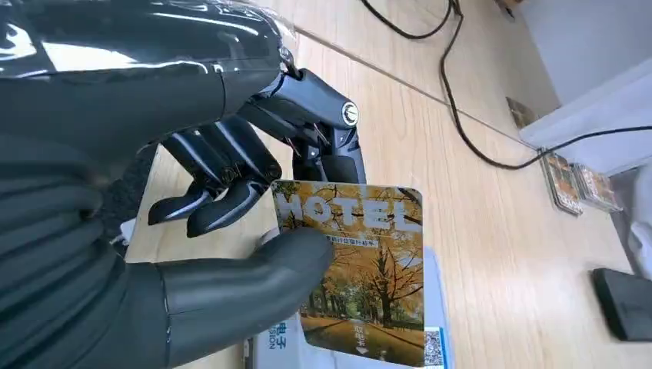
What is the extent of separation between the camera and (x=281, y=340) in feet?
0.461

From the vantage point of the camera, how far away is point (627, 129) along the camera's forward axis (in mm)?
384
